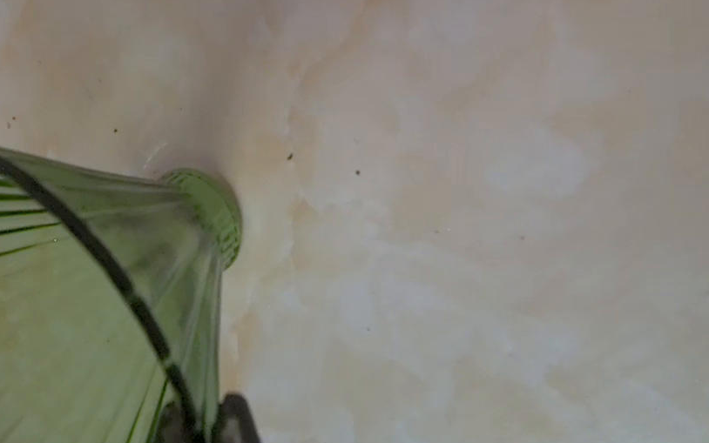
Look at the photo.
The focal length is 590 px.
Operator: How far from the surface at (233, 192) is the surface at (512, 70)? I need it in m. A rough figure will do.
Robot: I'd say 0.08 m.
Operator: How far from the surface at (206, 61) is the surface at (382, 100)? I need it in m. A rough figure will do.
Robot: I'd say 0.05 m.
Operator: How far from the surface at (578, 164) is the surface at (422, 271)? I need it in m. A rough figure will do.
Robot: I'd say 0.04 m.
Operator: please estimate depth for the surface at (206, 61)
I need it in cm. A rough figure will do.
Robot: It's roughly 15 cm from the lens.
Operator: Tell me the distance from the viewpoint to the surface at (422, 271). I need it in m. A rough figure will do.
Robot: It's about 0.16 m away.
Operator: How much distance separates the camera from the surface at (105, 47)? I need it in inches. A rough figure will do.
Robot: Maybe 6 in.
